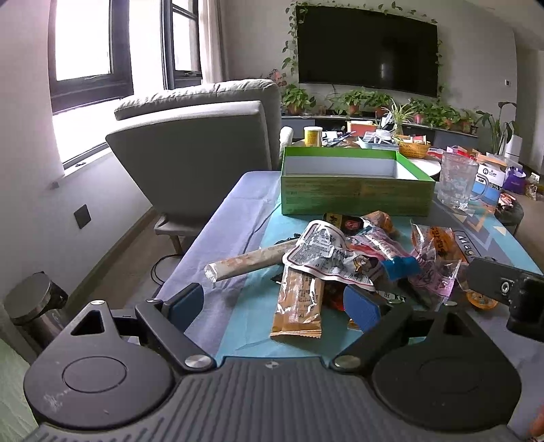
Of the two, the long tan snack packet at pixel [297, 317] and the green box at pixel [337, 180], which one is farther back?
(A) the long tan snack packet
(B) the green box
B
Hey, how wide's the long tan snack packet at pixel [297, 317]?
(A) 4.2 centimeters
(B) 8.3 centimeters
A
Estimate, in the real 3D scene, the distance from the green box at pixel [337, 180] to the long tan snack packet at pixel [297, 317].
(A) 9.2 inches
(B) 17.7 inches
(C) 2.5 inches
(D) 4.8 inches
A
